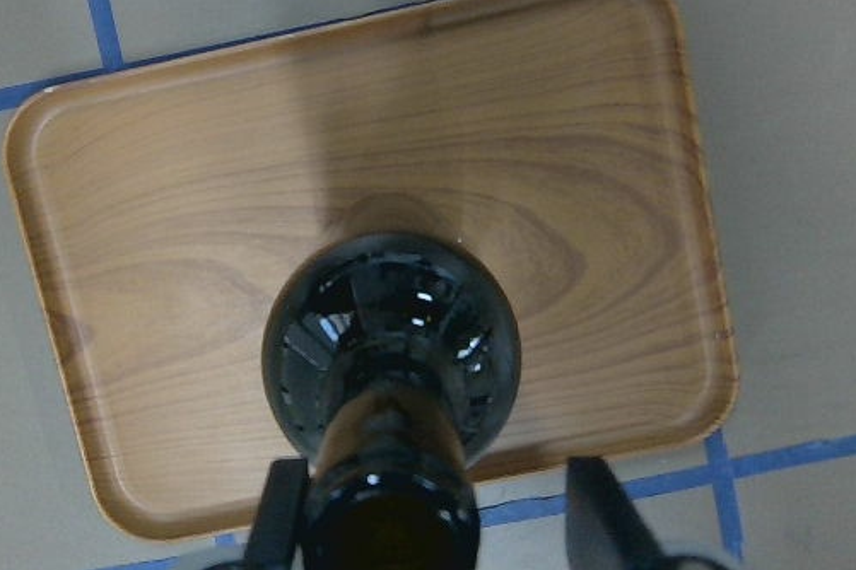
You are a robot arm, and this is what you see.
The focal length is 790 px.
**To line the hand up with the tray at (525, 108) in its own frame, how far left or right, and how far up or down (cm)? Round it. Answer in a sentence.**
The in-plane displacement from the gripper axis to the tray at (525, 108) amounts to 6 cm right and 9 cm up.

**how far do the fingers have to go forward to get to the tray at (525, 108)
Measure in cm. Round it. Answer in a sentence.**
Only counting the approach direction, the tray at (525, 108) is forward of the fingertip plane by 21 cm.

